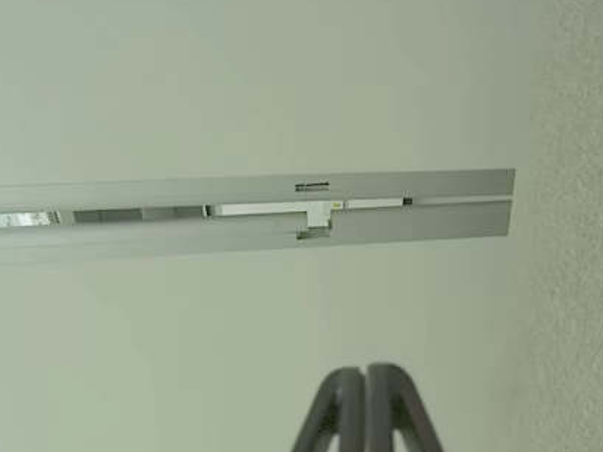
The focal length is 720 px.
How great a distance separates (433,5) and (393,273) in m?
0.283

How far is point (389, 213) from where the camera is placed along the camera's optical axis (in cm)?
79.1

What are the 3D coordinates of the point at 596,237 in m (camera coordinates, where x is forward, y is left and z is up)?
(0.298, -0.123, -0.005)

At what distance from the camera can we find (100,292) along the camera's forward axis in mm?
824

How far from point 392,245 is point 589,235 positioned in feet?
1.641

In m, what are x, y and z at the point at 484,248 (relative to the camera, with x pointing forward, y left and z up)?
(0.804, -0.206, -0.026)

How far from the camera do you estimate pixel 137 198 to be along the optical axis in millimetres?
781

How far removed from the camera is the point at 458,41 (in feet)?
2.356

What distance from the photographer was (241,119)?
2.458 ft

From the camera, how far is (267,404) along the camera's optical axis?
2.917 feet

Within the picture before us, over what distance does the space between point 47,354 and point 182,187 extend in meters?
0.269

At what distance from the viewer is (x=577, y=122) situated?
0.325 meters

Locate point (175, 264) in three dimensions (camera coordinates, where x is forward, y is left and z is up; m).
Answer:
(0.811, 0.138, -0.045)

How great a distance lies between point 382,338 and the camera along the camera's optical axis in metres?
0.851

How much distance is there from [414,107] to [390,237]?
5.62 inches

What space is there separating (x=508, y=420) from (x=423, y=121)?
394 millimetres

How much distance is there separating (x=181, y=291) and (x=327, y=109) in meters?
0.262

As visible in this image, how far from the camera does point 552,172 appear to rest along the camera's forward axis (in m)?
0.358
